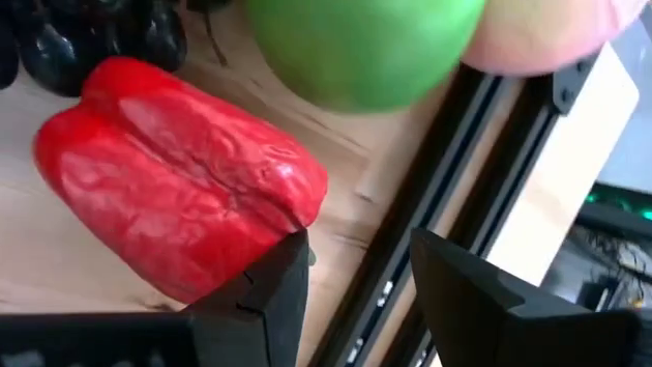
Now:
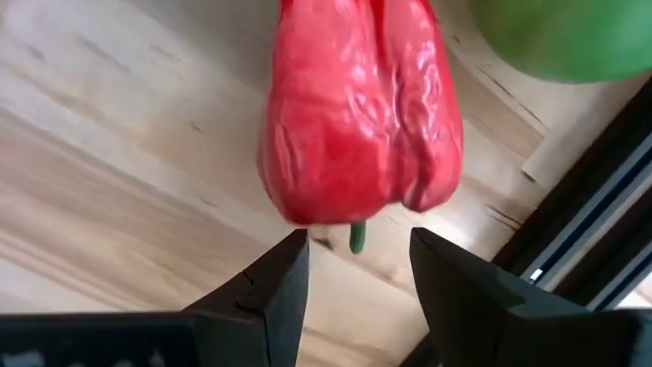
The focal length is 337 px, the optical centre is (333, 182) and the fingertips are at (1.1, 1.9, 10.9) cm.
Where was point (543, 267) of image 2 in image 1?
[394, 279]
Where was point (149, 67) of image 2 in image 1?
out of view
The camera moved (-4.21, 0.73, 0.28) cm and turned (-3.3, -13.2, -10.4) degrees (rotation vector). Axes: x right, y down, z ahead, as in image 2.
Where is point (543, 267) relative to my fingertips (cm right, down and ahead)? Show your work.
In image 1: (394, 279)
Lens distortion: small
Without the rotation = (394, 279) rotated by (3.3, 13.2, 10.4) degrees = (459, 281)
Disparity in x = 459 - 543 = -84 px
Pixels from centre = 459 - 333 = 126 px
Depth = (focal length * move right - pixels from centre * move ahead) / disparity = (337 * (-4.21) - 126 * 0.28) / (-84) = (-1418.77 - 35.28) / (-84) = -1454.05 / (-84) = 17.3 cm
Right of the camera ≈ 10.9 cm
Down from the camera ≈ 4.5 cm
Offset = (right, down, depth) - fingertips = (10.9, 4.5, 17.3) - (1.1, 1.9, 10.9) = (9.8, 2.6, 6.4) cm
Would closing now pinch that exact spot? no
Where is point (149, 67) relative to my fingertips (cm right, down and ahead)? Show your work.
In image 1: out of view, so can't triangulate
Depth ≈ 12.2 cm
Right of the camera = (x - centre x) * depth / focal length = (149 - 333) * 12.2 / 337 = -6.7 cm
Down from the camera = (y - centre y) * depth / focal length = (67 - 182) * 12.2 / 337 = -4.2 cm
Offset = (right, down, depth) - fingertips = (-6.7, -4.2, 12.2) - (1.1, 1.9, 10.9) = (-7.8, -6.1, 1.3) cm
Would closing now pinch that exact spot? no
